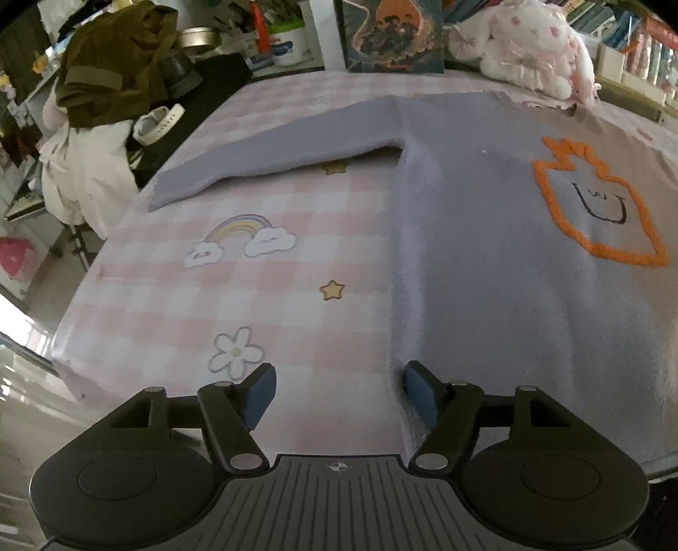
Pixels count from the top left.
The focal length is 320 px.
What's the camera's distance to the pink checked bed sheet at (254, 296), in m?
0.222 m.
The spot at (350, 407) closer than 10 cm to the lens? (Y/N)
N.
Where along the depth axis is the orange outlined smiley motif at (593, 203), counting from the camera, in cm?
21.3 cm.
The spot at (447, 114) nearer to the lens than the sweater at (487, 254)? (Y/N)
N.
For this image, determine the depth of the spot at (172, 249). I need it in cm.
26.8 cm.
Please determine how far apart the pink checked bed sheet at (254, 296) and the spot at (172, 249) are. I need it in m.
0.116 m.
